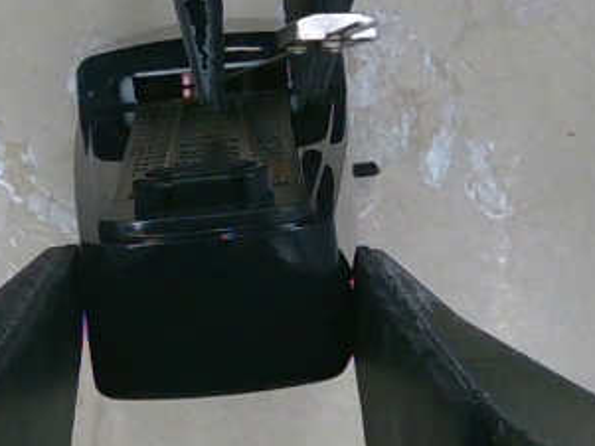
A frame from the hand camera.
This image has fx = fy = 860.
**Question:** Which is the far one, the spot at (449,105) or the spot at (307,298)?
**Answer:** The spot at (449,105)

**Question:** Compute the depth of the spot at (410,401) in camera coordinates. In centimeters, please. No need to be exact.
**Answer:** 10 cm

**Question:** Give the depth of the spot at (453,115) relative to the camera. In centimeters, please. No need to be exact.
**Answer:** 32 cm

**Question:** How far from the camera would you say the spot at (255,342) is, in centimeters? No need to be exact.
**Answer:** 13 cm

